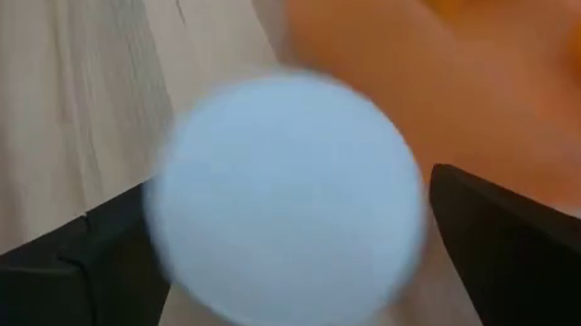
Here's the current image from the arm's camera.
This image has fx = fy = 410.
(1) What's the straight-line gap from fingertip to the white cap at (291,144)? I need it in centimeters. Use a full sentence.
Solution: Right now, the white cap at (291,144) is 4.1 centimeters from the gripper tips.
